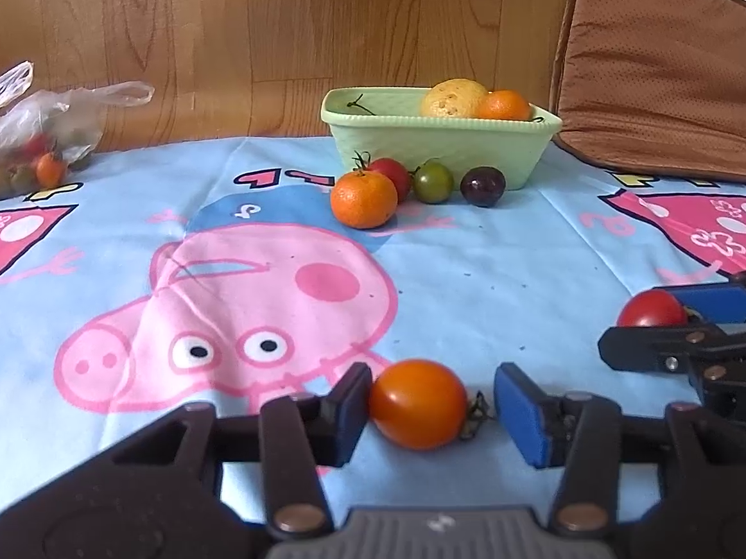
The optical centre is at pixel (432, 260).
1. In millimetres, what is the displacement from the camera's optical center to the tangerine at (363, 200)? Use the axes x right, y down, z forward.
(-43, -35, 260)
